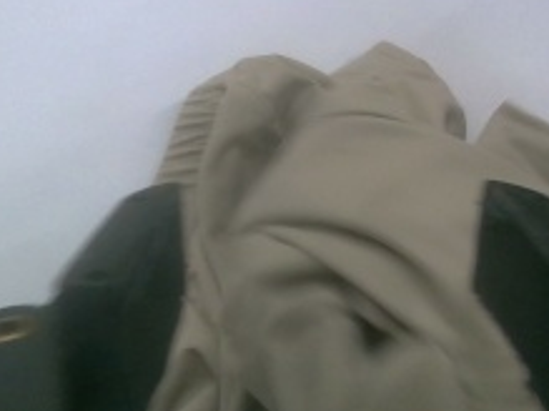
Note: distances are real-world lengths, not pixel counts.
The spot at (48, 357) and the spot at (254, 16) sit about 29.5 centimeters from each other.
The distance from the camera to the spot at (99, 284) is 6.9 centimeters.
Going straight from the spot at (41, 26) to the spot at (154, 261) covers 25.0 centimeters.
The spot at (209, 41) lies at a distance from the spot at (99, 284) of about 25.3 centimeters.
